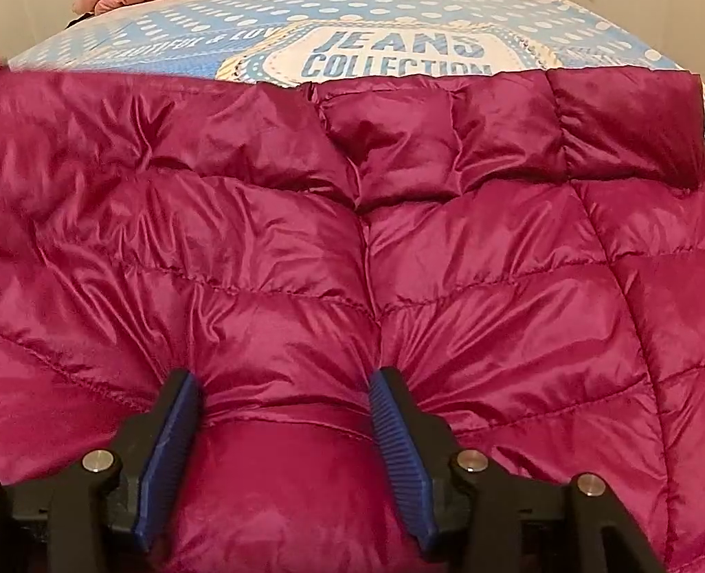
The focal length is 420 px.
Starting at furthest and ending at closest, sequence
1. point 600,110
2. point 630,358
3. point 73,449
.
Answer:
point 600,110 → point 630,358 → point 73,449

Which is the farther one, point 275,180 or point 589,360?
point 275,180

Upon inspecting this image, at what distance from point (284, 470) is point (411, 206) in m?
0.10

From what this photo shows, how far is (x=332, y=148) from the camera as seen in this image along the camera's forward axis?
0.529 ft

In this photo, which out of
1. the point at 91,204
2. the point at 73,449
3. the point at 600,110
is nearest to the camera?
the point at 73,449

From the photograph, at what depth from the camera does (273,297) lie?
0.13m

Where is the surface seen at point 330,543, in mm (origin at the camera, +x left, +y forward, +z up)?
(2, 77, -54)

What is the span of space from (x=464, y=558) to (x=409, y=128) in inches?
5.95

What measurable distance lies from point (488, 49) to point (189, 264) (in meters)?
0.39

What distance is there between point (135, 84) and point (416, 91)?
0.12 meters

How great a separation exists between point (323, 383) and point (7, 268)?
4.67 inches

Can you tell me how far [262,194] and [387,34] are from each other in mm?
375

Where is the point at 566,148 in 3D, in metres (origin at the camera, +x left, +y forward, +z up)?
(-0.096, 0.161, 0.058)

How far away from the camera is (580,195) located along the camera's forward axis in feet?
0.51

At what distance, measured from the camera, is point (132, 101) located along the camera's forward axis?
5.92 inches

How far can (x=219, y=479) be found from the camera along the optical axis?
0.283ft

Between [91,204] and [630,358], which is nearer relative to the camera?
[630,358]

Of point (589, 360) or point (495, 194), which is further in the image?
point (495, 194)

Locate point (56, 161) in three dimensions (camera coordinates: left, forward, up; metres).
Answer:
(0.116, 0.133, 0.050)

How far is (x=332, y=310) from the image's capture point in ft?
0.41

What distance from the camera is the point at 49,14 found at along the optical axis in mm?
1372

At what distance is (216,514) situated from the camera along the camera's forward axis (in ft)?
0.26

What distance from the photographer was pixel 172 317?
0.399 ft
